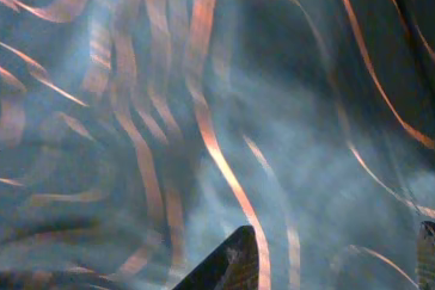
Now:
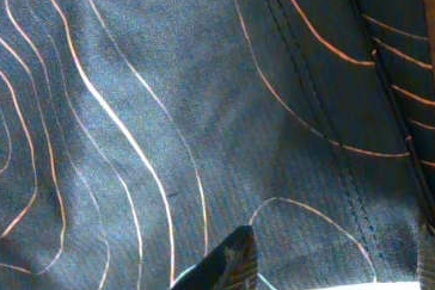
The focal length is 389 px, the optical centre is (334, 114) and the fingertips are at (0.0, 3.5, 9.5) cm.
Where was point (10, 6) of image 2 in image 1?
[154, 91]
